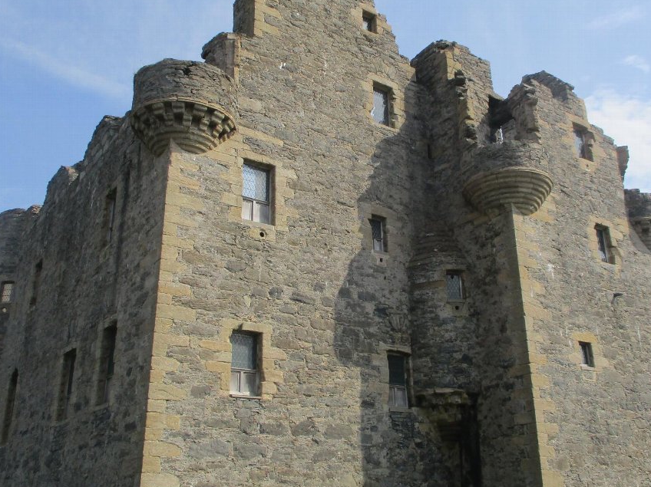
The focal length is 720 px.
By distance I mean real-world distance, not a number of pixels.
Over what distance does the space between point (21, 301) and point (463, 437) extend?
14.2m

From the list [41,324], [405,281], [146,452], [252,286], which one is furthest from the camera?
[41,324]

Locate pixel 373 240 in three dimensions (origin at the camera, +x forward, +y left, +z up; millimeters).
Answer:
(15925, -1063, 70)

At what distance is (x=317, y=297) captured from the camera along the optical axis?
562 inches

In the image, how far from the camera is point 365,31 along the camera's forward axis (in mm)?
17879

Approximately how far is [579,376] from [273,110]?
8618 millimetres

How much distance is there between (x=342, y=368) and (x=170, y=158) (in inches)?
202

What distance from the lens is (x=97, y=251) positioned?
16339 millimetres

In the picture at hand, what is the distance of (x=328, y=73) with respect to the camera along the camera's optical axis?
1653 cm

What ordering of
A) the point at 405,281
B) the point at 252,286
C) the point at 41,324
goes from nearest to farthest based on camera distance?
the point at 252,286 → the point at 405,281 → the point at 41,324

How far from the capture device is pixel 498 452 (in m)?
14.2

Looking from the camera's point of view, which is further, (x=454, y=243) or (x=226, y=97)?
(x=454, y=243)

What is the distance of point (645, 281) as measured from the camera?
18845 millimetres

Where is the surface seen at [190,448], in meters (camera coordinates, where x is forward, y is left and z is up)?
(11.77, 2.13, -3.26)

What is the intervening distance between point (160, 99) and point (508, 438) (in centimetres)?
924

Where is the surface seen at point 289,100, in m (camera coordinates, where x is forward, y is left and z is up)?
(15.51, 0.76, 3.07)

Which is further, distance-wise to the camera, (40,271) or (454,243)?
(40,271)

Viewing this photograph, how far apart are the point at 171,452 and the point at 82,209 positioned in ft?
29.1

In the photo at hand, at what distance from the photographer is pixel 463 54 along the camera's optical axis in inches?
744

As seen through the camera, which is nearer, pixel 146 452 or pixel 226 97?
pixel 146 452

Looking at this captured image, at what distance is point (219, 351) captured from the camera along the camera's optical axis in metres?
12.6

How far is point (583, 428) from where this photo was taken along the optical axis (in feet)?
48.3

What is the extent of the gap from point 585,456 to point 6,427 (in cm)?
1498
